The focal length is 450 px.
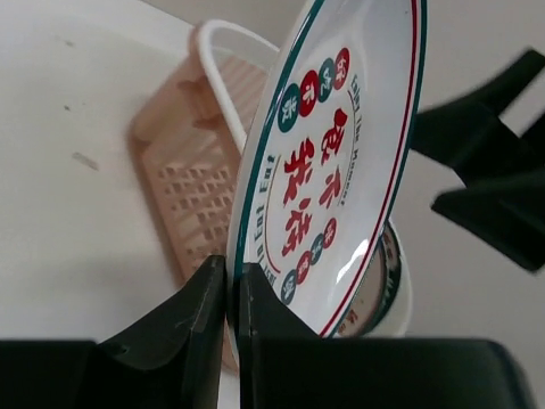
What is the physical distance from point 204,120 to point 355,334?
0.863ft

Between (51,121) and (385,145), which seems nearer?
(385,145)

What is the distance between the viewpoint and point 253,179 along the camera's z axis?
0.436 ft

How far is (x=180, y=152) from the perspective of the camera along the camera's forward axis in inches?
18.50

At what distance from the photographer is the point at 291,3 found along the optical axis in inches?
34.47

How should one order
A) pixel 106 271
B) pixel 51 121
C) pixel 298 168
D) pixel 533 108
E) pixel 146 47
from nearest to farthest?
pixel 298 168, pixel 106 271, pixel 51 121, pixel 146 47, pixel 533 108

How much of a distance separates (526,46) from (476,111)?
60.2 centimetres

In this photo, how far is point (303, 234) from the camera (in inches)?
7.36

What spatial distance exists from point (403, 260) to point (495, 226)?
369 millimetres

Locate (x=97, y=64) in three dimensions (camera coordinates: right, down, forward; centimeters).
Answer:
(-22.1, -17.6, 55.5)

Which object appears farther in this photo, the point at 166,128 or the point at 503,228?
the point at 166,128

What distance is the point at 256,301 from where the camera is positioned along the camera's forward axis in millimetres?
102

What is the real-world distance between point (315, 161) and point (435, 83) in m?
0.808

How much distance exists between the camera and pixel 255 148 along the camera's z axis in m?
0.131

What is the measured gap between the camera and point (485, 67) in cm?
84.5

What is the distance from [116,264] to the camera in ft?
1.444

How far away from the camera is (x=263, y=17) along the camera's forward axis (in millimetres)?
878

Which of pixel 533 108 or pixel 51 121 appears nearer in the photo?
pixel 51 121

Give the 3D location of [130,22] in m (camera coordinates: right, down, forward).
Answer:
(-0.212, -0.271, 0.660)

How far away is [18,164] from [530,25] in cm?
84.3

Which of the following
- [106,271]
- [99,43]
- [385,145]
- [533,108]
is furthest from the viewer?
[533,108]

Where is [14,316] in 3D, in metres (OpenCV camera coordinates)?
(-0.203, 0.088, 0.338)

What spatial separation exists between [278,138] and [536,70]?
26.1 cm
